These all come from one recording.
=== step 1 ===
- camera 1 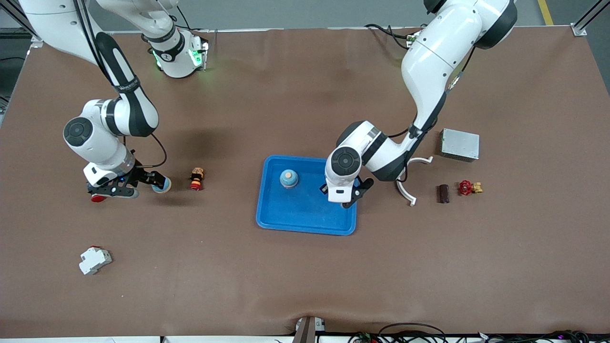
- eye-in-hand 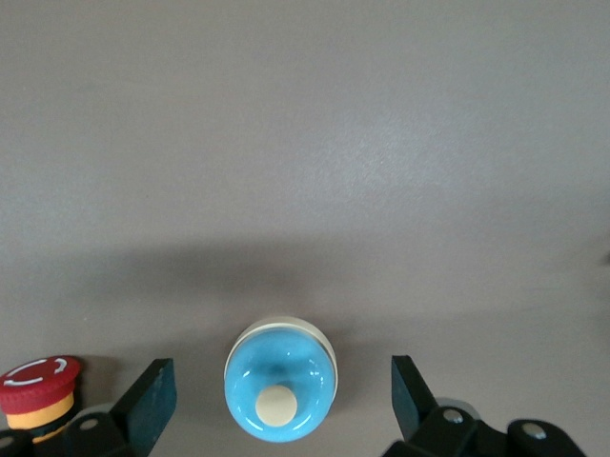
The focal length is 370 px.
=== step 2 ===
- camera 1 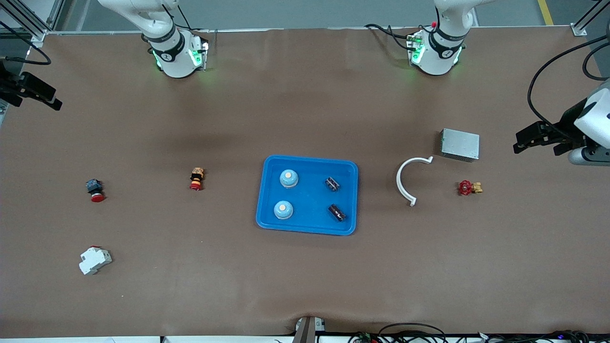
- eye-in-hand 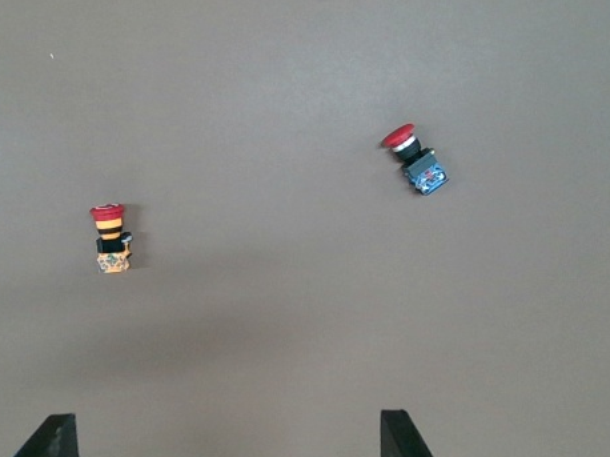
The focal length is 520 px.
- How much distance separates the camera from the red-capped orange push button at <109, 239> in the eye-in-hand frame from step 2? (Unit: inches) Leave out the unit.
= 22.7
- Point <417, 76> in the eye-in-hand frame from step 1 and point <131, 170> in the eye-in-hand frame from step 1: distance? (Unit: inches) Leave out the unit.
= 6.6
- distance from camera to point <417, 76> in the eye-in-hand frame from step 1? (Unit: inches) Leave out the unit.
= 8.1
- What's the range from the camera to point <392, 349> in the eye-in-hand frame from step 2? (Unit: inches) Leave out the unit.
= 25.2
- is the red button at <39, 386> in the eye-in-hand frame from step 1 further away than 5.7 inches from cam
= yes
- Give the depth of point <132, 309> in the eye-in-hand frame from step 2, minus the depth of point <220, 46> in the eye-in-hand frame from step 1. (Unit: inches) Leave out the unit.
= 16.2
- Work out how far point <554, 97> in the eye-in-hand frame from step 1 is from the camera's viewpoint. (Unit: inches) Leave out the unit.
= 8.1
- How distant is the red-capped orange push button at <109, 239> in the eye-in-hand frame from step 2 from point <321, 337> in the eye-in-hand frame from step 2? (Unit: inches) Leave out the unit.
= 11.0
